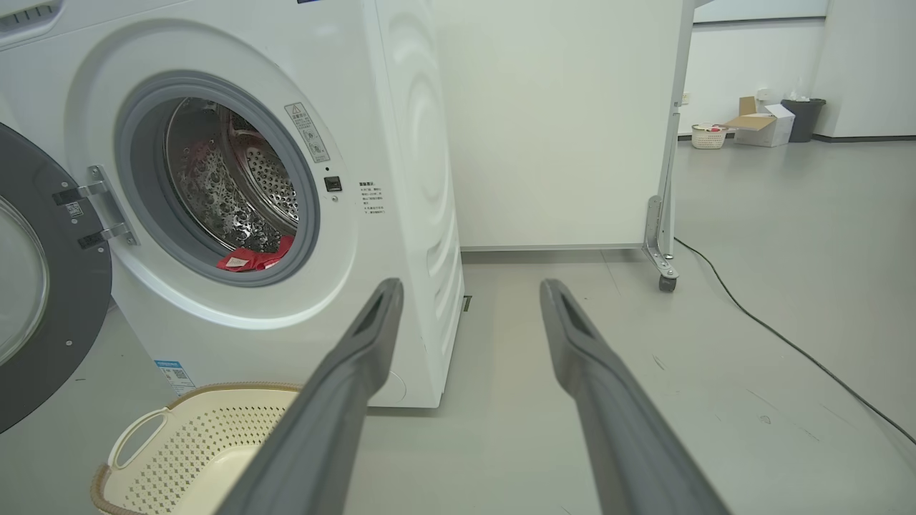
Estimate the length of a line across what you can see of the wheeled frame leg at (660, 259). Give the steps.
Actual span ≈ 23.7 cm
Endpoints: (648, 205), (667, 291)
Apparent span = √((667 − 648)² + (291 − 205)²) = 88 px
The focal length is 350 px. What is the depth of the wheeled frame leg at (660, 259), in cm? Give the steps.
Depth = focal length × actual span ÷ apparent span = 350 × 23.7 ÷ 88 = 94.3 cm
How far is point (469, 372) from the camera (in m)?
0.744
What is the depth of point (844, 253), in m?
0.992
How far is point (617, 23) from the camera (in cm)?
76.4
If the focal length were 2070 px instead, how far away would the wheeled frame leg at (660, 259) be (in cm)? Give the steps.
Depth = focal length × actual span ÷ apparent span = 2070 × 23.7 ÷ 88 = 557.5 cm
